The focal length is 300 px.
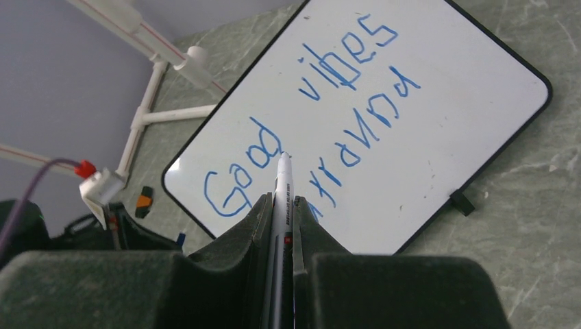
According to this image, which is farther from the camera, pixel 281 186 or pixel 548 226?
pixel 548 226

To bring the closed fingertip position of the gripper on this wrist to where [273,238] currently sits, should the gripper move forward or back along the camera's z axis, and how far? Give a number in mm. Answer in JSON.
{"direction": "back", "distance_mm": 38}

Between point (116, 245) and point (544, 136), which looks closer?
point (544, 136)

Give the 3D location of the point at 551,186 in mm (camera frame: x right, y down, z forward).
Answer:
(293, 27, 336)

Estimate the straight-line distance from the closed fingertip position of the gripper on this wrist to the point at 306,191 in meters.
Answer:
0.233

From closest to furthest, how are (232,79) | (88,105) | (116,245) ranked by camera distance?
(116,245)
(232,79)
(88,105)

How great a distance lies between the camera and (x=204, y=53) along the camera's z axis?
530 millimetres

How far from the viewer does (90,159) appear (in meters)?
0.777

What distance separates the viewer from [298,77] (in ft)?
1.234

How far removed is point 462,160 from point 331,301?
377 mm

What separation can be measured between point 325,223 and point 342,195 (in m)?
0.042

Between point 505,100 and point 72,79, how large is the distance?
905 mm

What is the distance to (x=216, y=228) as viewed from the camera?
399 mm

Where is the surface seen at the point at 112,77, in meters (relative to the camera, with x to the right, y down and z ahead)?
(-0.510, -0.238, 0.816)

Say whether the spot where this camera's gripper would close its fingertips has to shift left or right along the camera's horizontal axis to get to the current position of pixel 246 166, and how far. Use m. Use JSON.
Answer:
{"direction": "left", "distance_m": 0.059}

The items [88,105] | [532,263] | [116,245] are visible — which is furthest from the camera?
[88,105]

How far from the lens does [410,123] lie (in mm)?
359

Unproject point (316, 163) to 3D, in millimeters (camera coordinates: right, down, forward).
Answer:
(27, 0, 377)

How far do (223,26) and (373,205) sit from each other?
682mm

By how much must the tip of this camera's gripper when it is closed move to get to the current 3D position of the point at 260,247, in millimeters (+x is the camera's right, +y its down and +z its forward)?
(-5, 6, -61)

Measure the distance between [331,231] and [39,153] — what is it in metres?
0.719

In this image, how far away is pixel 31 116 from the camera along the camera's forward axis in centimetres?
67.2

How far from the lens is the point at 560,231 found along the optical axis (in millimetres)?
319

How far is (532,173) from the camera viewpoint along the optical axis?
350mm

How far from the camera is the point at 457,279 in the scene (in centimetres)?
3.3

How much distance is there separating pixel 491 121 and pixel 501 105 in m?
0.022

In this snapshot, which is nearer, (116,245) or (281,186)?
(281,186)
